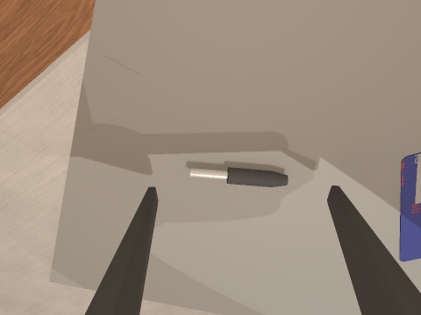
When point (60,256) and the plug at (243,176) are compared by distance to the camera, the closer is the plug at (243,176).
Depth comparison of point (181,279) and point (29,164): the farther is point (181,279).
Between the plug at (243,176) and point (29,164), the distance is 10 cm.
For point (344,294) versus point (269,68), closer to the camera is point (269,68).
Point (269,68) and point (334,1) are 3 cm apart.
From where the picture was taken, point (323,74) is about 11 cm away.
Point (334,1) sits 10 cm from the camera.
